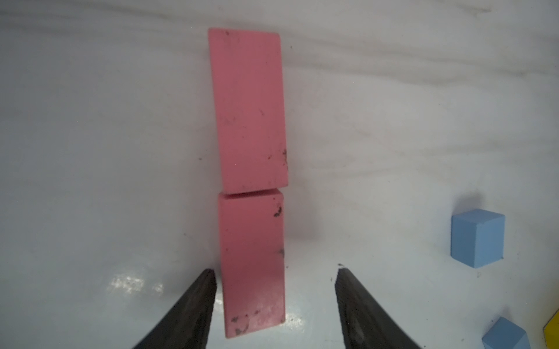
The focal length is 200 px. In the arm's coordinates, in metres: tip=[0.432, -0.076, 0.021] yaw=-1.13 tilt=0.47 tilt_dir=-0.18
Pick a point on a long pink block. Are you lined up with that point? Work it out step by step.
Long pink block: at (245, 53)
Going straight down, the gripper lands at: (277, 280)
Gap right in the image ≈ -0.015 m
Gap up in the image ≈ 0.093 m
Image right, in the arm's axes = (cos(yaw), sin(yaw)) = (cos(-1.13), sin(-1.13)) = (0.427, -0.904)
Image up, in the arm's axes = (-sin(yaw), cos(yaw)) = (0.904, 0.427)
Move = gap right × image right + gap up × image up = -0.015 × (0.427, -0.904) + 0.093 × (0.904, 0.427) = (0.078, 0.053) m
New position = tip + move = (0.432, -0.076) + (0.078, 0.053) = (0.510, -0.023) m
Distance to move = √(0.078² + 0.053²) = 0.094 m
Lined up (within 0.02 m)? 0.094 ≥ 0.02, so no
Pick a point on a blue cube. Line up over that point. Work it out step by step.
Blue cube: at (478, 226)
Going straight down, the gripper lands at: (277, 280)
Gap right in the image ≈ 0.129 m
Gap up in the image ≈ 0.014 m
Image right, in the arm's axes = (cos(yaw), sin(yaw)) = (cos(-1.13), sin(-1.13)) = (0.427, -0.904)
Image up, in the arm's axes = (-sin(yaw), cos(yaw)) = (0.904, 0.427)
Move = gap right × image right + gap up × image up = 0.129 × (0.427, -0.904) + 0.014 × (0.904, 0.427) = (0.068, -0.111) m
New position = tip + move = (0.432, -0.076) + (0.068, -0.111) = (0.500, -0.187) m
Distance to move = √(0.068² + (-0.111)²) = 0.130 m
Lined up before moving (within 0.02 m)? 0.130 ≥ 0.02, so no
